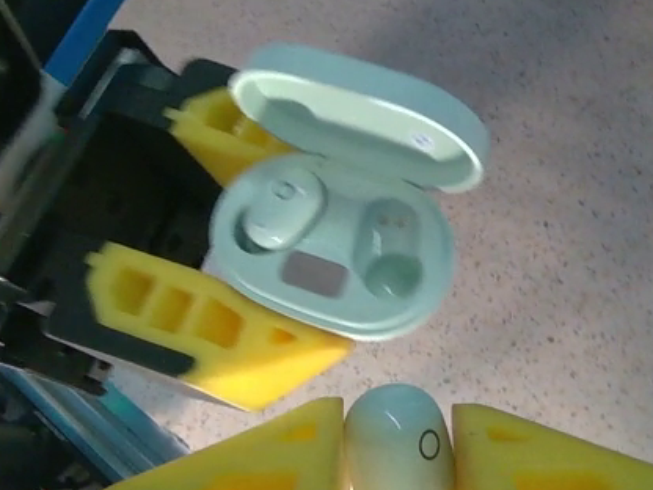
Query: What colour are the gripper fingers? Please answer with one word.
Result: Yellow
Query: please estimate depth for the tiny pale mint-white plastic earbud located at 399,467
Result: That's 3.3 inches.
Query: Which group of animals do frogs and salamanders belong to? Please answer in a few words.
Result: They are amphibians.
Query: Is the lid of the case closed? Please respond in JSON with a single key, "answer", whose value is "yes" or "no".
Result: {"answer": "no"}
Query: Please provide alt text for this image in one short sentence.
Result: Robotic grippers hold an open earbud case and a single earbud above a speckled surface.
